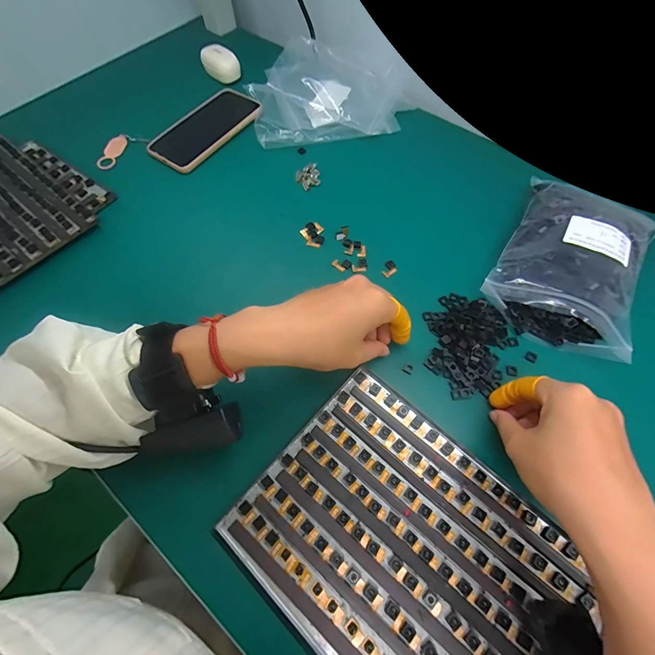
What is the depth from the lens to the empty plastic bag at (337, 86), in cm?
47.3
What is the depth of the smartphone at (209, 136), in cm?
45.8
